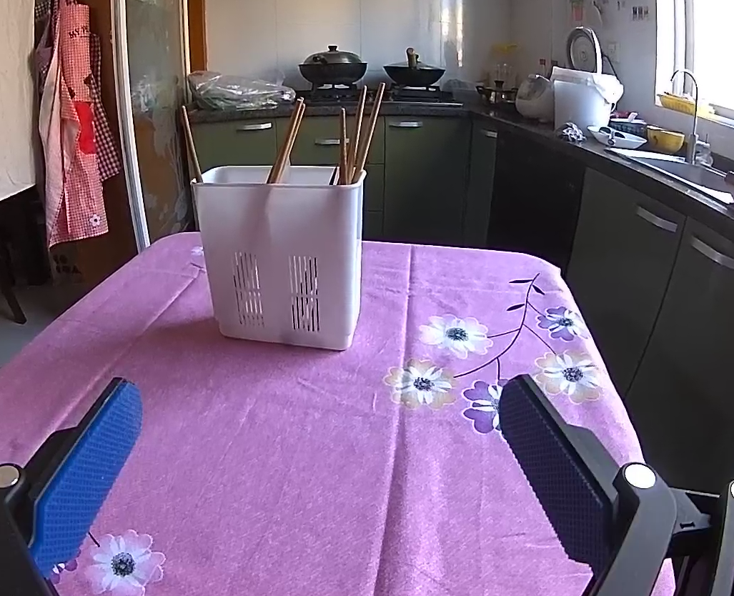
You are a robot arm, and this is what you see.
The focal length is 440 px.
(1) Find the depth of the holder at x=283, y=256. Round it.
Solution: That's 36 centimetres.
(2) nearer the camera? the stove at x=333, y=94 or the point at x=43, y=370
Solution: The point at x=43, y=370, it seems.
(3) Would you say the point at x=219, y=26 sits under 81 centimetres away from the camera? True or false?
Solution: false
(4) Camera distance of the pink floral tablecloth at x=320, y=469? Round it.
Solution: It's roughly 29 centimetres from the lens.
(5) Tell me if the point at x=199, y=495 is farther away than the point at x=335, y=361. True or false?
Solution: false
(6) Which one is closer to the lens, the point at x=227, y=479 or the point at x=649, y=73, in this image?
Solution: The point at x=227, y=479 is in front.
